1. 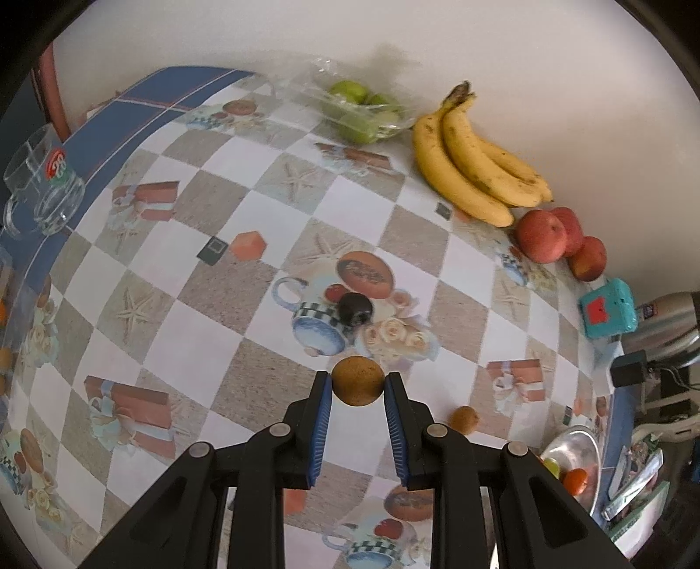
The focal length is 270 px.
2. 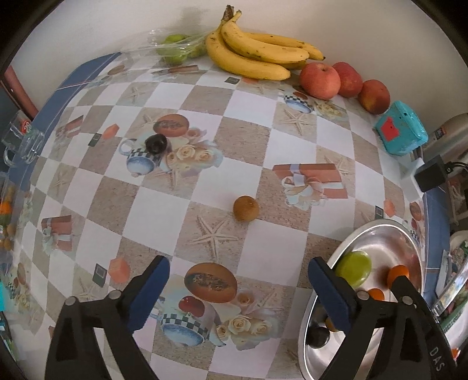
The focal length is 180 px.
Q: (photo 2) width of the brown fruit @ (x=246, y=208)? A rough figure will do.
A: 26 mm
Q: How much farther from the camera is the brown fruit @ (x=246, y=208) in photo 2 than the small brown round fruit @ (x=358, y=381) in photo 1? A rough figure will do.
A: 48 mm
